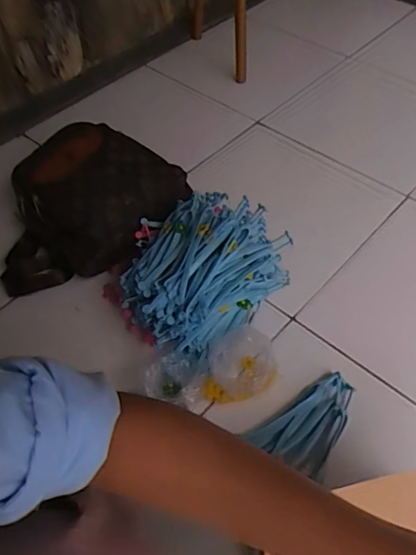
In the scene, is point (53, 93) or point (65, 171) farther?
point (53, 93)

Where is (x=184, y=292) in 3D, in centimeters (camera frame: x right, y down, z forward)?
(-3.4, 2.2, 73.3)

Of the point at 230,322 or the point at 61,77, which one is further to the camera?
the point at 61,77

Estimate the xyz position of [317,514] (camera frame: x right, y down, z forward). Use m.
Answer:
(0.053, 0.115, 0.245)

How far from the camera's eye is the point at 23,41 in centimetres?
104.3

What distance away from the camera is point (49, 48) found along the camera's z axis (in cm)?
108.5

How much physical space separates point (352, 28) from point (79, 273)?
101.4cm

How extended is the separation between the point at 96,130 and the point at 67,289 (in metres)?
0.293

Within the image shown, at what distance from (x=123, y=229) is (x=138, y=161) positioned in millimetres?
119

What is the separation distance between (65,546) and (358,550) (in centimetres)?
15.8

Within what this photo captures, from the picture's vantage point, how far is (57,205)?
2.855ft

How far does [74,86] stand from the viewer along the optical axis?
1155 millimetres

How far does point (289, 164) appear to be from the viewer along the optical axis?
106.6cm

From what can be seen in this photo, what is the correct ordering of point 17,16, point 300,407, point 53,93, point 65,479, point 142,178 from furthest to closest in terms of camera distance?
point 53,93 > point 17,16 > point 142,178 > point 300,407 > point 65,479

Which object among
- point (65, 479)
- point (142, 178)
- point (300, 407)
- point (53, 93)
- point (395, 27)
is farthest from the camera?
point (395, 27)

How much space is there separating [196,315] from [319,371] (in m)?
0.223

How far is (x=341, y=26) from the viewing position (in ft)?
4.425

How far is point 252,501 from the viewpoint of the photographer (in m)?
0.265

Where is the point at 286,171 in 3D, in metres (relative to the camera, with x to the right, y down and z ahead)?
(0.165, -0.223, 1.051)

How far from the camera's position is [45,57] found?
3.575 feet

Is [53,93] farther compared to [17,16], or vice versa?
[53,93]

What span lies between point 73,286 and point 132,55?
614mm

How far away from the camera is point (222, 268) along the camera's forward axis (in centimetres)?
75.4
